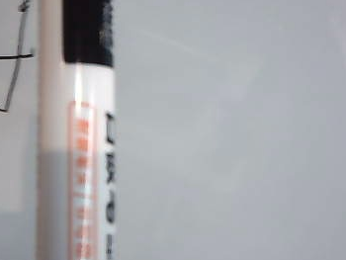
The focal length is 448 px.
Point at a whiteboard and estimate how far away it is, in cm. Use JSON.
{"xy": [259, 106], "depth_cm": 36.2}
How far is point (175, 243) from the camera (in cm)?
45.4
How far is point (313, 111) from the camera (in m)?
0.350
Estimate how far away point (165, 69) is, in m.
0.371
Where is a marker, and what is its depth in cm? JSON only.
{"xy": [76, 136], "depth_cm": 8.0}
